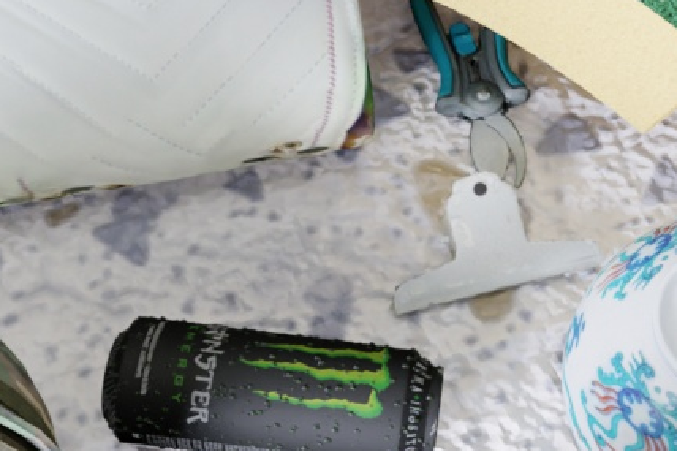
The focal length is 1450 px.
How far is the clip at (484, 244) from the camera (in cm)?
67.6
